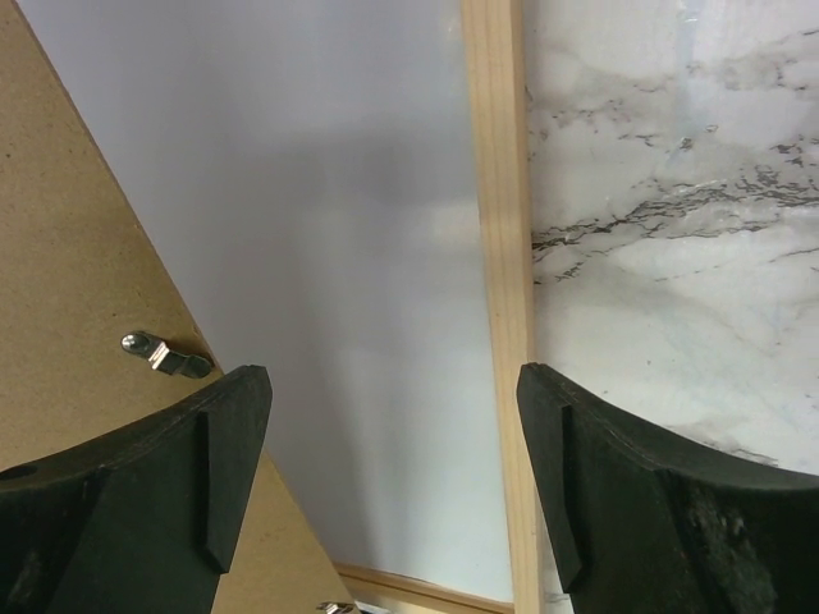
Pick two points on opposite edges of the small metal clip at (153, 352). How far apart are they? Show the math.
Physical size: about 2.5 cm
Endpoints: (121, 338), (206, 375)
Apparent size = sqrt((206 - 121)^2 + (375 - 338)^2) = 93 px
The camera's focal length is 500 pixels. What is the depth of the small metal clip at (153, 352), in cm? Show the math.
Depth = focal length * physical size / apparent size = 500 * 2.5 / 93 = 13.4 cm
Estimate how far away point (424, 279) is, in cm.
22.1
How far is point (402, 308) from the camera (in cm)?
23.4
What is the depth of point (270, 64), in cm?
19.6
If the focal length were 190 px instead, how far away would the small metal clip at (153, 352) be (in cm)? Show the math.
Depth = focal length * physical size / apparent size = 190 * 2.5 / 93 = 5.1 cm
